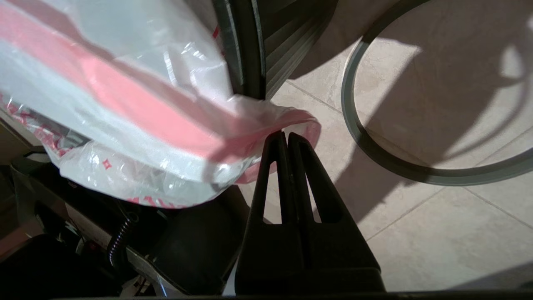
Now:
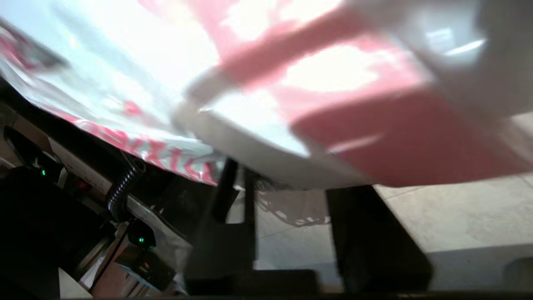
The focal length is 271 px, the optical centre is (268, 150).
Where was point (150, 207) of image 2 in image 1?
[145, 257]
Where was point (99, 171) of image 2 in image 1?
[103, 227]
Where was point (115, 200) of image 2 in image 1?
[114, 250]
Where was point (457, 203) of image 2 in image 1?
[435, 230]
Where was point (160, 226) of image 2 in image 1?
[156, 277]
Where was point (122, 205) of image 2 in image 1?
[122, 257]
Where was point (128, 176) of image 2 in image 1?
[124, 226]
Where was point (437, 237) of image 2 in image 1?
[435, 271]
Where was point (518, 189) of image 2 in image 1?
[479, 206]
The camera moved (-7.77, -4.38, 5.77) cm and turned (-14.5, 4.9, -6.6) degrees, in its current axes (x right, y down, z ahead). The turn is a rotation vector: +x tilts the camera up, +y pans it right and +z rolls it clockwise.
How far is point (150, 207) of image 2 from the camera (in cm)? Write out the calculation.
Same point in image 1: (145, 257)
Lens distortion: small
Corrected for the turn = (145, 257) rotated by (14.5, -4.9, 6.6) degrees = (116, 171)
Parallax in y = 171 - 207 = -36 px
Pixels from centre = 171 - 150 = 21 px
Depth = (focal length * move down - pixels from centre * move ahead) / parallax = (271 * (-4.38) - 21 * 5.77) / (-36) = (-1186.98 - 121.17) / (-36) = -1308.15 / (-36) = 36.3 cm
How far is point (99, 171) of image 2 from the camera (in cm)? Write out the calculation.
Same point in image 1: (103, 227)
Lens distortion: small
Corrected for the turn = (103, 227) rotated by (14.5, -4.9, 6.6) degrees = (71, 138)
Parallax in y = 138 - 171 = -33 px
Pixels from centre = 138 - 150 = -12 px
Depth = (focal length * move down - pixels from centre * move ahead) / parallax = (271 * (-4.38) - (-12) * 5.77) / (-33) = (-1186.98 - (-69.24)) / (-33) = -1117.74 / (-33) = 33.9 cm
